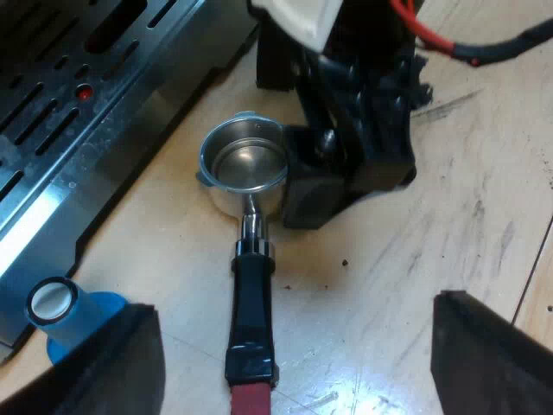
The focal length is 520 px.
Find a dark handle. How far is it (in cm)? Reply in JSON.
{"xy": [251, 352], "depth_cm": 26.9}
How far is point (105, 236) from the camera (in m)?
0.332
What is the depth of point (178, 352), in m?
0.299
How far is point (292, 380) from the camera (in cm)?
29.0
